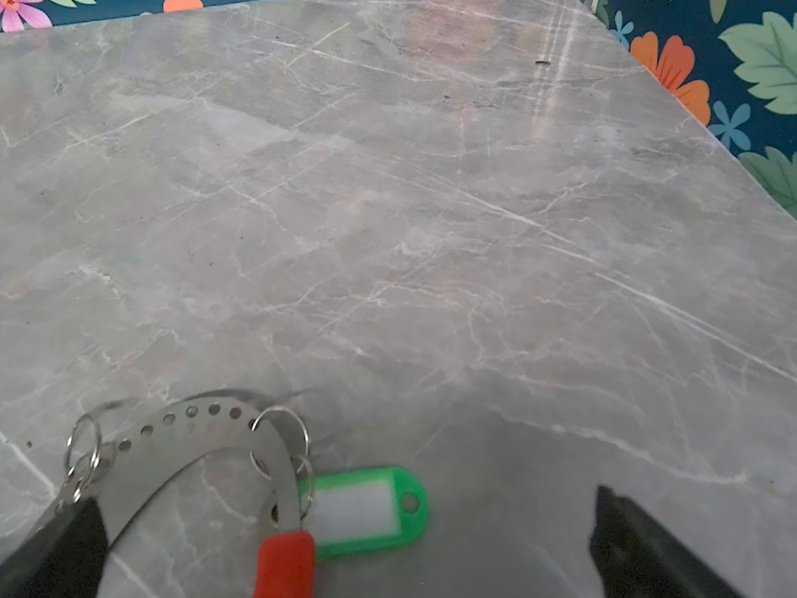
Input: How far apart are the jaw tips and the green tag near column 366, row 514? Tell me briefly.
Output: Roughly 7cm.
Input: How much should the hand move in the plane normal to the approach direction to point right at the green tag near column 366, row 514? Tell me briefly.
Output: Move 1cm to the right and 6cm down.
